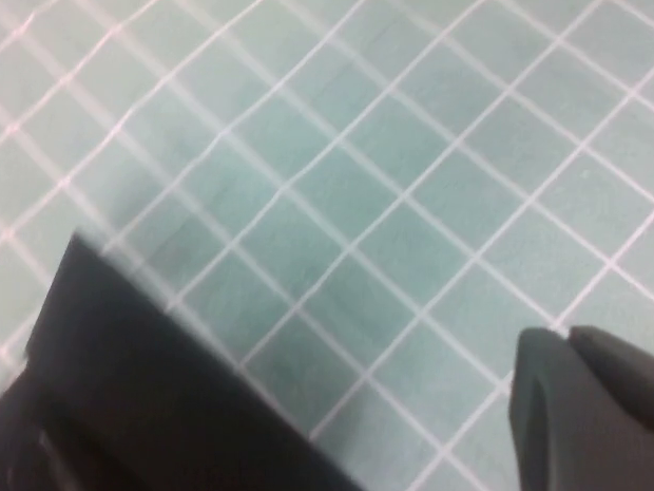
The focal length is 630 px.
Please tell me the depth of the surface at [91, 189] as seen from the camera. (Unit: cm)

34.4

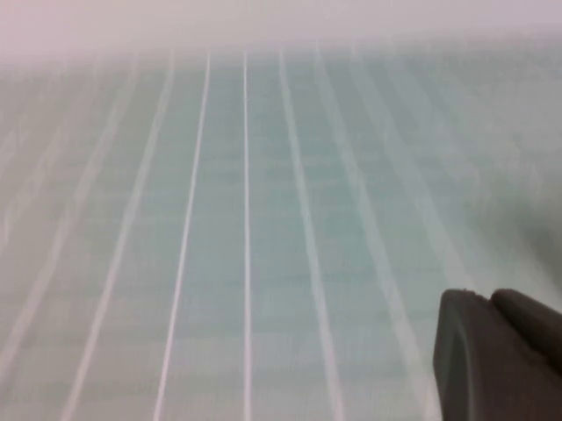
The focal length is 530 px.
Please tell me the depth of the surface at [129, 266] as seen from the camera. (Unit: cm)

40.1

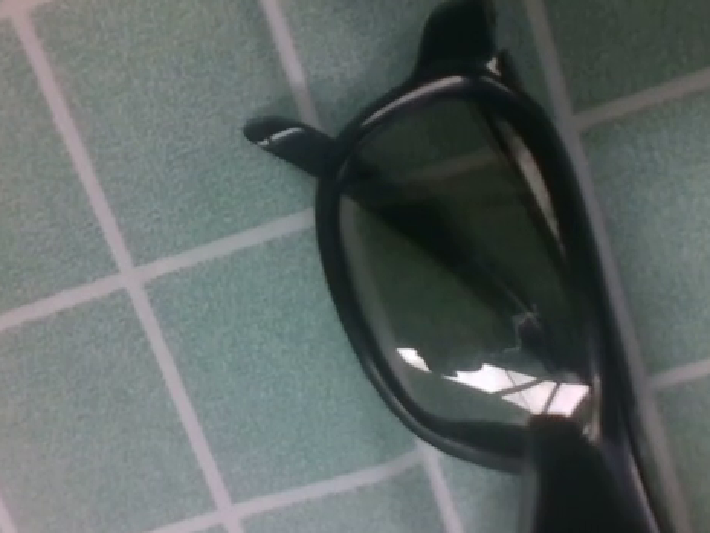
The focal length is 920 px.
Please tell me the depth of the surface at [603, 142] as seen from the camera. (Unit: cm)

15.5

